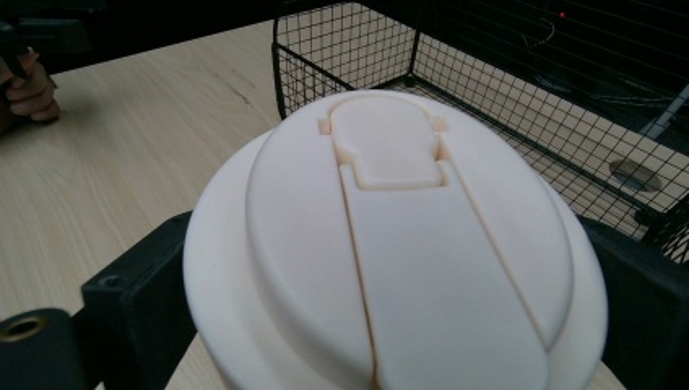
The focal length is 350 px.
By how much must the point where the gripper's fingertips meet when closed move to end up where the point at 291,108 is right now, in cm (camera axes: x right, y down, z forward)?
(-7.0, -10.9, 30.5)

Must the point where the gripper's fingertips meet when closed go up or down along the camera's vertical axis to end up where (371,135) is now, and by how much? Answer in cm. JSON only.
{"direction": "up", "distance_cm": 2.0}

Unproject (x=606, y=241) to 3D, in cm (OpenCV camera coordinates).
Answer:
(5.5, 1.0, 7.3)

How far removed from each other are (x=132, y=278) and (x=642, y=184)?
1.468 feet

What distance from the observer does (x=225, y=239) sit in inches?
2.76

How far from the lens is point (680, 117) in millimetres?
1598

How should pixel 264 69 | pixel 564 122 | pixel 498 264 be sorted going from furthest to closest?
pixel 264 69
pixel 564 122
pixel 498 264

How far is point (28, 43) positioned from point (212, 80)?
19.4cm

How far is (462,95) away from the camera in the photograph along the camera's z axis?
0.456 meters

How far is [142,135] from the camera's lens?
371 millimetres

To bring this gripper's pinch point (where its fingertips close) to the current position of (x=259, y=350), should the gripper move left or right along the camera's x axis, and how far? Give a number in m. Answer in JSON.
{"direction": "left", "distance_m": 0.022}

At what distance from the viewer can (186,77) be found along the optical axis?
45.4cm

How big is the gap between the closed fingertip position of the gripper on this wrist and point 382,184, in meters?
0.044

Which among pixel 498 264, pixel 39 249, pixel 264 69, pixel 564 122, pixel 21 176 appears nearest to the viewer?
pixel 498 264

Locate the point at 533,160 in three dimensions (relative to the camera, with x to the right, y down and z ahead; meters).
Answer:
(0.201, -0.037, 0.372)

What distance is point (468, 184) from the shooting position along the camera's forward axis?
0.073 m

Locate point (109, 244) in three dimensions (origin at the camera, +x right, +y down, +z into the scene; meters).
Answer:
(-0.186, 0.040, 0.278)

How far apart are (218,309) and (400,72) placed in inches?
19.09

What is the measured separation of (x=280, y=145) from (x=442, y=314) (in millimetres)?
46

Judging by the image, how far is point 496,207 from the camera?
0.069m

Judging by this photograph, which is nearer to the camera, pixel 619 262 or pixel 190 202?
pixel 619 262

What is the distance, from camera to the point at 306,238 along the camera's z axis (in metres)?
0.060

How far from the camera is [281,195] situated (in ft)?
0.217

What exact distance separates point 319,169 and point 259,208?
1.5cm

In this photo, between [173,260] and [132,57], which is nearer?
[173,260]

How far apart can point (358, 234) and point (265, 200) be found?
18 millimetres

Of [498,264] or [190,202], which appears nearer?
[498,264]
